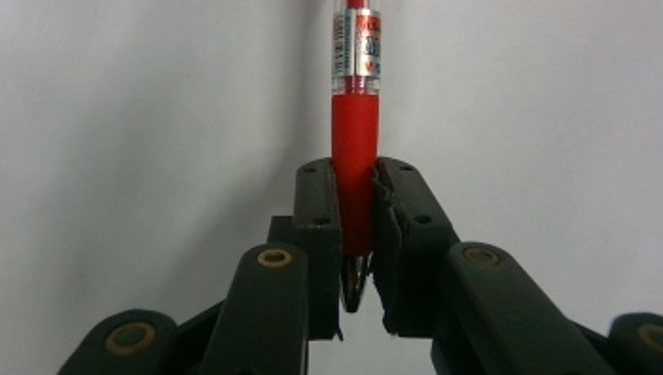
the red pen seen at (x=358, y=67) camera range ... 8.5 centimetres
the spot at pixel (x=42, y=205) camera depth ... 11.7 centimetres
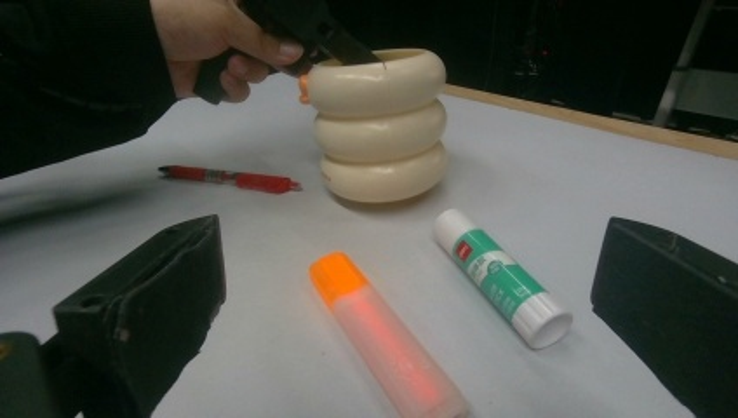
the holder seen at (x=378, y=126) camera range ... 25.2 centimetres
the red pen seen at (x=230, y=180) camera depth ... 33.9 centimetres
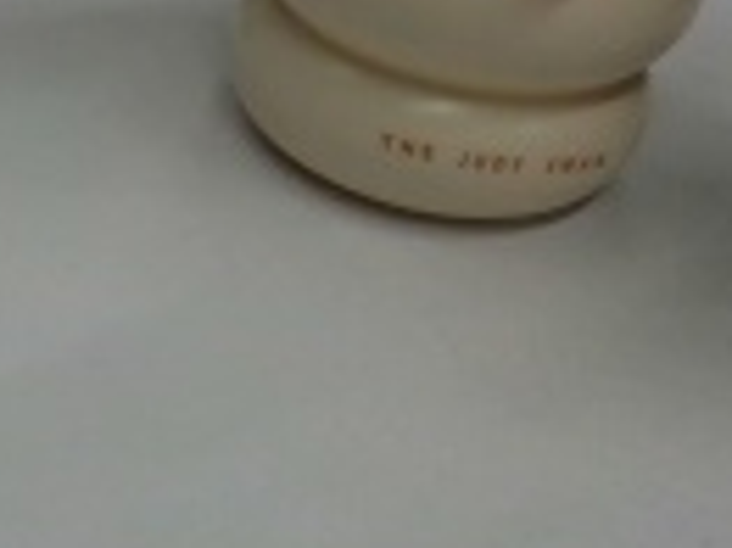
the spot at pixel (x=343, y=220) camera range ... 28.2 centimetres
the spot at pixel (x=153, y=293) camera depth ... 24.6 centimetres
